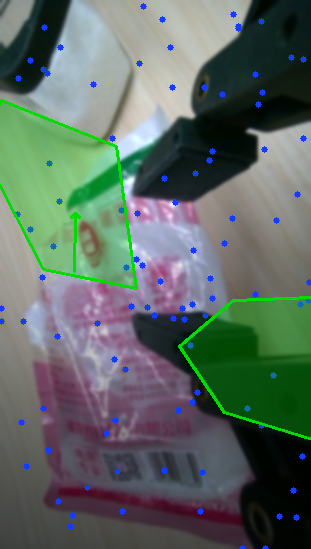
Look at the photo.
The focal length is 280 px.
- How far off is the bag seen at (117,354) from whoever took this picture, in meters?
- 0.174m
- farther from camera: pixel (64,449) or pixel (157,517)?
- pixel (64,449)
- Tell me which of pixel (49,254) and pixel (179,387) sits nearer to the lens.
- pixel (179,387)
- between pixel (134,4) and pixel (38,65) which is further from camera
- pixel (134,4)
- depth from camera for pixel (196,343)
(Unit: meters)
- 0.078m
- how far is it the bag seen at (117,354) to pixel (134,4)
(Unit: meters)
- 0.267m
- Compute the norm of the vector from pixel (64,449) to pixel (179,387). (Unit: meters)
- 0.102m
